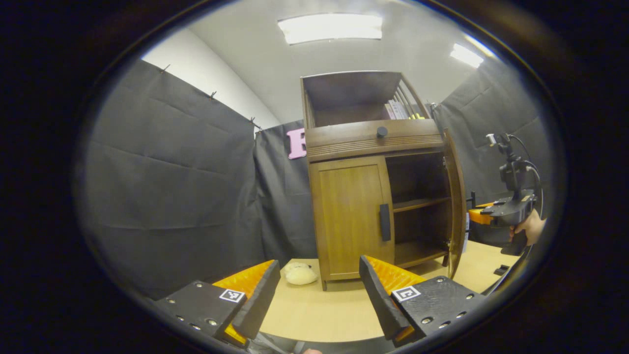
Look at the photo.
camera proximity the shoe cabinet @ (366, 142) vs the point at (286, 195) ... the shoe cabinet @ (366, 142)
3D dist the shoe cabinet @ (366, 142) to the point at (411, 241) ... 710 mm
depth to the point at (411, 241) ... 735 mm
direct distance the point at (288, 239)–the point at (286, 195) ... 428 mm
